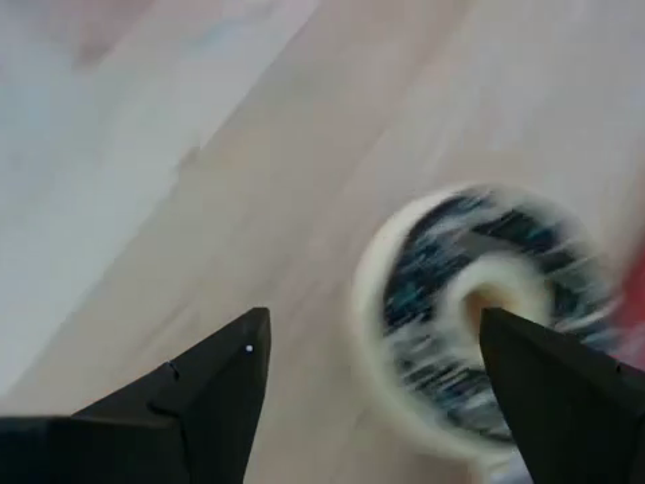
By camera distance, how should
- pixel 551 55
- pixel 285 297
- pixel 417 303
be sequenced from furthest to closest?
pixel 551 55 → pixel 285 297 → pixel 417 303

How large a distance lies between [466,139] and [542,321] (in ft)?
0.23

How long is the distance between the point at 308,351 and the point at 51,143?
10.7 centimetres

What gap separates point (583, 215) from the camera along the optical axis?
16.1 centimetres

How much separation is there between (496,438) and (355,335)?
0.05m

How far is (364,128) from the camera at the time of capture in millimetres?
156

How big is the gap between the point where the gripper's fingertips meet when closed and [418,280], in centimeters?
2.3

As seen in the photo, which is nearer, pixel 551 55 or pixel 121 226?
pixel 121 226

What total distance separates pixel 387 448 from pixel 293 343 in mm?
46

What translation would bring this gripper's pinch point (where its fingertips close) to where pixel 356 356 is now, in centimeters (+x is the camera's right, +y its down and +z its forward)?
(-0.1, 1.7, 3.3)

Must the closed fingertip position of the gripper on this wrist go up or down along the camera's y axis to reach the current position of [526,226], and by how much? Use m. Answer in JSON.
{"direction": "up", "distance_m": 0.025}

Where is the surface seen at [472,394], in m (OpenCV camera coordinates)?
(0.043, 0.044, 0.122)

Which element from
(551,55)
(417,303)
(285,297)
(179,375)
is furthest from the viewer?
(551,55)

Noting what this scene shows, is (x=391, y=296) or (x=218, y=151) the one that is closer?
(x=391, y=296)

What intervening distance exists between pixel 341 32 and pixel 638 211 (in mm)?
132

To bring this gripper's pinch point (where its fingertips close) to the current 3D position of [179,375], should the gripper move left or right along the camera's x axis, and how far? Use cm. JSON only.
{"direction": "left", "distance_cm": 3.6}

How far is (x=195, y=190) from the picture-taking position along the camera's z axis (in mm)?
145

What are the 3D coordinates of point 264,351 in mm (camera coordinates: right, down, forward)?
(-13, 25, 100)

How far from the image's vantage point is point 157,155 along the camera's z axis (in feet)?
0.48

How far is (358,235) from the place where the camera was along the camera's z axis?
150 mm

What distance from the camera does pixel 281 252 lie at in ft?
0.48

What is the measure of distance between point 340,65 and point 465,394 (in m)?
0.12

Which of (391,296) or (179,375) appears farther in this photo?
(391,296)

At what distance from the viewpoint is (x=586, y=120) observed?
167 millimetres

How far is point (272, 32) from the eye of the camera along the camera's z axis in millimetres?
157

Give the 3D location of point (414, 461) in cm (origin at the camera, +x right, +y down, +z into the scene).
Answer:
(3.0, 7.2, 14.0)

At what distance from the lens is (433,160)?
0.515 ft
